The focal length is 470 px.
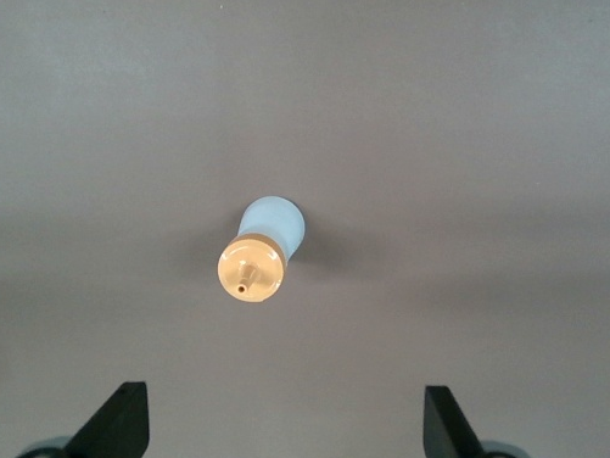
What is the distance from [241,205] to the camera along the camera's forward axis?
527mm

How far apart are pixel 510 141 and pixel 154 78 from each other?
15.18 inches

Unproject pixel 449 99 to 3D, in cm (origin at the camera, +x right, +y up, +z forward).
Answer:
(15.2, 13.6, 48.7)

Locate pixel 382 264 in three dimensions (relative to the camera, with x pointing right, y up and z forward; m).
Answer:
(0.089, -0.041, 0.533)

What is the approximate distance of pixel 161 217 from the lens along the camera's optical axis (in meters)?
0.536

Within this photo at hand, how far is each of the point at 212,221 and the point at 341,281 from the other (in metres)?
0.162

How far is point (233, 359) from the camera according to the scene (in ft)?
1.875

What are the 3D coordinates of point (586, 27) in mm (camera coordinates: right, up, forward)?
(286, 205, 463)

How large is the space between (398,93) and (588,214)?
25.0 centimetres

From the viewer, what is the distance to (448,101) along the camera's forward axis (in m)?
0.488

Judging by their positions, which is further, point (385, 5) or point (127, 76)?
point (127, 76)

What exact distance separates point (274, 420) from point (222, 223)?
256mm

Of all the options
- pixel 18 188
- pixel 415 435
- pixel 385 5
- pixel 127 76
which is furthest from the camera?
pixel 415 435

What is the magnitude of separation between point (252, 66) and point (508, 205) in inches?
12.34

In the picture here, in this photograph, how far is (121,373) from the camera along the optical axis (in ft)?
1.919

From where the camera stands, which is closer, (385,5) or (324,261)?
(385,5)

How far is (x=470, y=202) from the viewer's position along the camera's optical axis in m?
0.511

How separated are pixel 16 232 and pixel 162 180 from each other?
186mm

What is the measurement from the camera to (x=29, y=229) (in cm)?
55.0

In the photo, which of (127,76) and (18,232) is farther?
(18,232)

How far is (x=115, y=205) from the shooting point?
1.759 ft

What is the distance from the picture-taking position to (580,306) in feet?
1.738

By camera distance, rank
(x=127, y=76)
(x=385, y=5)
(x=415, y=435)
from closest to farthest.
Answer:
1. (x=385, y=5)
2. (x=127, y=76)
3. (x=415, y=435)
